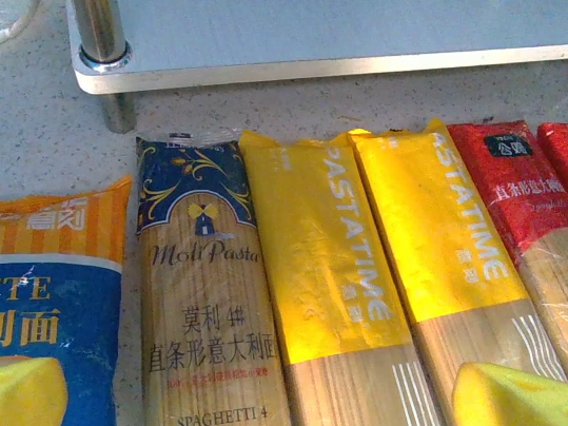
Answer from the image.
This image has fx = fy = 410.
<question>what depth is the dark blue spaghetti pack at x=204, y=328 at
1. 12 centimetres 2. 22 centimetres</question>
<answer>2</answer>
<question>What about the yellow spaghetti pack at x=336, y=317, within 10 centimetres of the jaw tips?
1. No 2. Yes</question>
<answer>1</answer>
<question>Gripper pointing at the dark blue spaghetti pack at x=204, y=328 with under 3 centimetres of offset from its axis?
1. Yes 2. No</question>
<answer>2</answer>
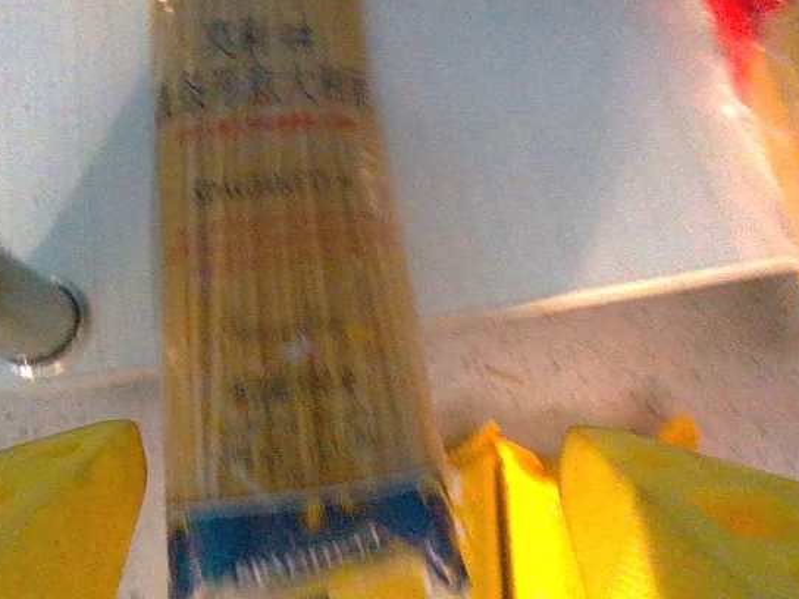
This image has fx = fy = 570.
<question>what depth is the dark blue pasta box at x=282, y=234 at
1. 34 centimetres 2. 74 centimetres 3. 16 centimetres</question>
<answer>3</answer>
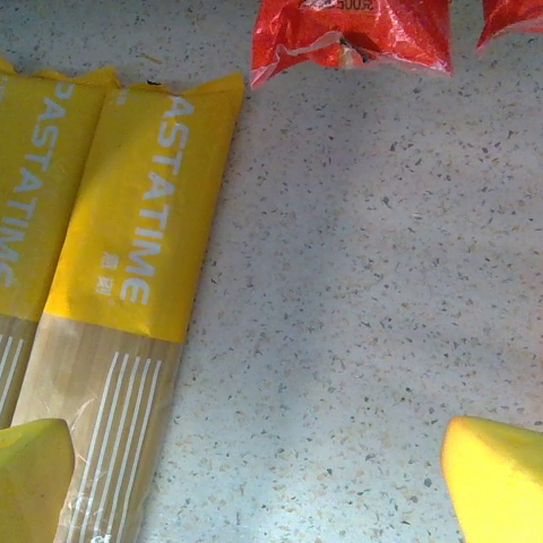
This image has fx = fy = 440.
<question>what depth is the yellow boxes at x=147, y=215 at
1. 11 centimetres 2. 23 centimetres 3. 49 centimetres 4. 5 centimetres</question>
<answer>2</answer>
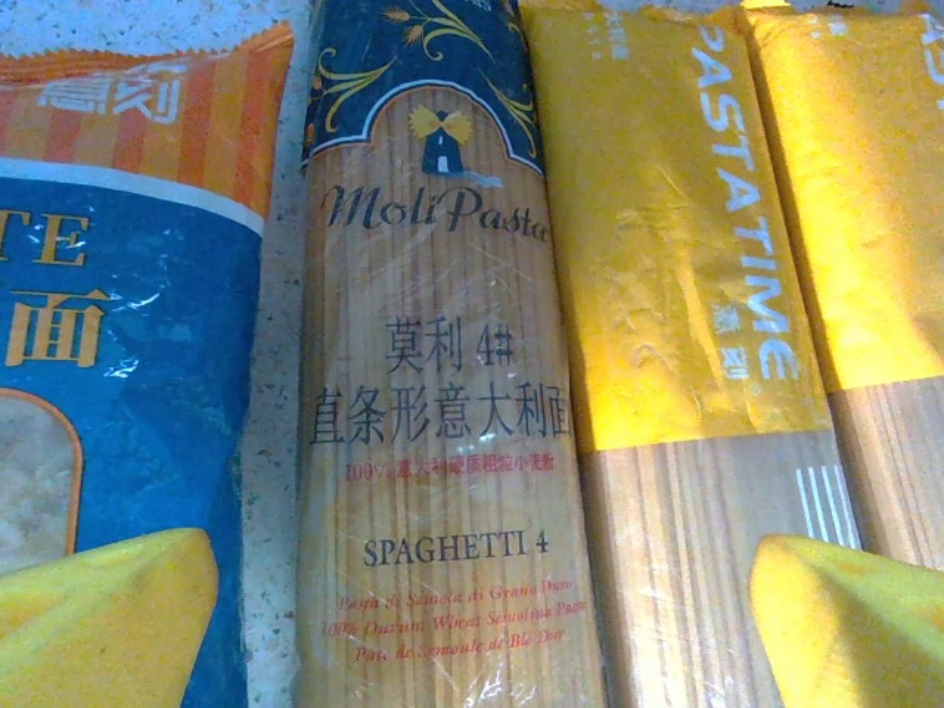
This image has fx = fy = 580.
<question>what depth is the dark blue pack at
1. 8 centimetres 2. 15 centimetres 3. 4 centimetres</question>
<answer>2</answer>
